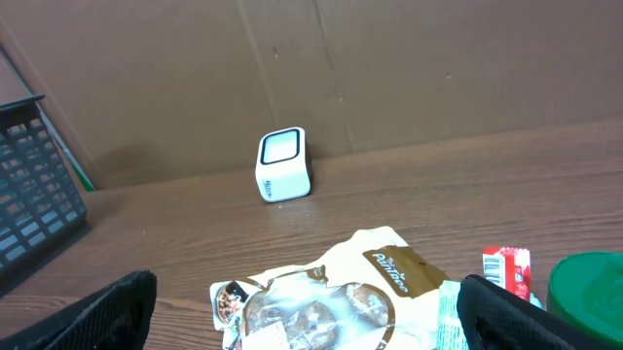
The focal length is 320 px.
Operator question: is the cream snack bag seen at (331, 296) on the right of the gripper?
Yes
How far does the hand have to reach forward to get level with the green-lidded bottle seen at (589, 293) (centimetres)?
5.7 cm
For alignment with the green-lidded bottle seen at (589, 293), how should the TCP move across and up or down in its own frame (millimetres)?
Right: 152 mm, then down: 59 mm
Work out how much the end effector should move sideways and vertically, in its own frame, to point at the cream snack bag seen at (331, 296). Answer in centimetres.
Right: 2.1 cm, then down: 16.1 cm
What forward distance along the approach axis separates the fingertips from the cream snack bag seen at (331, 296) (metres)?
0.154 m
